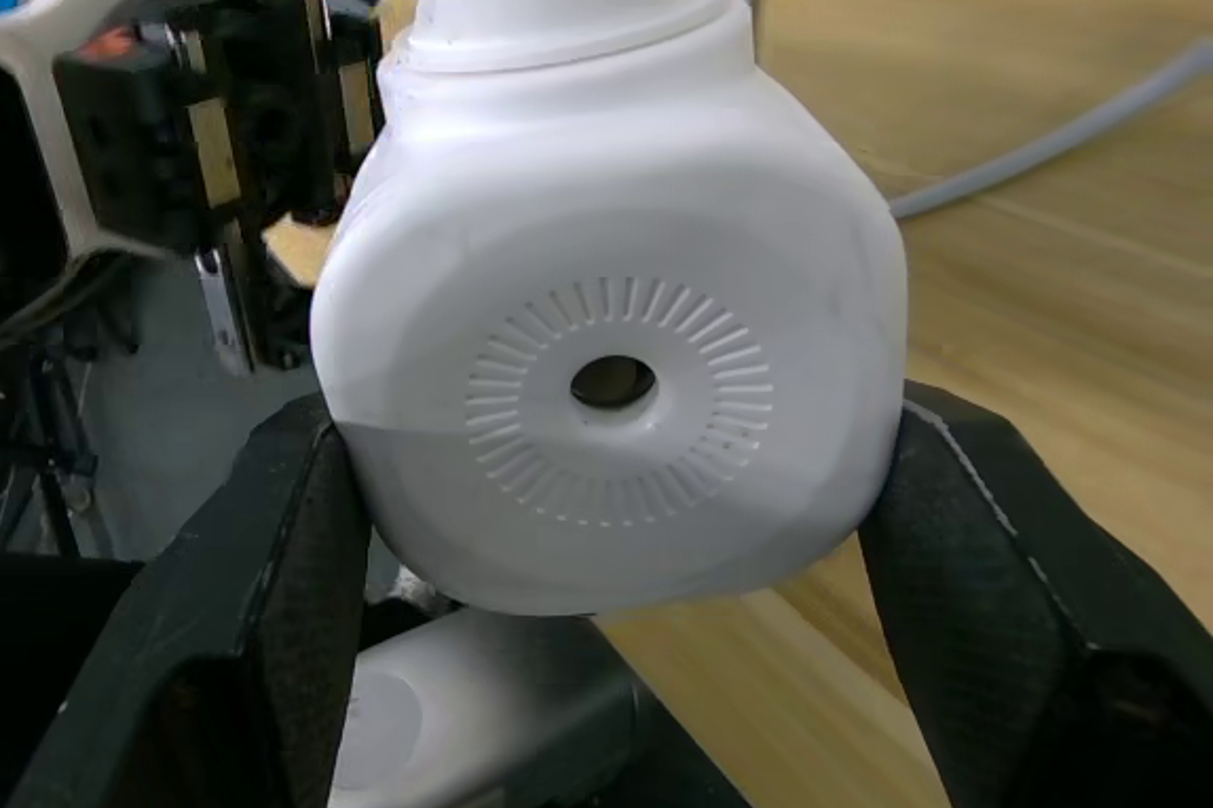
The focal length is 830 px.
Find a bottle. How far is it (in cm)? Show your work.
Location: (609, 309)
Edges: (323, 281), (883, 202)
Apparent size = sqrt((883 - 323)^2 + (281 - 202)^2) = 566 px
Actual size ≈ 5.1 cm
Distance from the camera = focal length * actual size / apparent size = 830 * 5.1 / 566 = 7.5 cm
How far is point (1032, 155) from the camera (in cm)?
27.1
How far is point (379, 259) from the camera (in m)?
0.07
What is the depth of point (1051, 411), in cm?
25.8
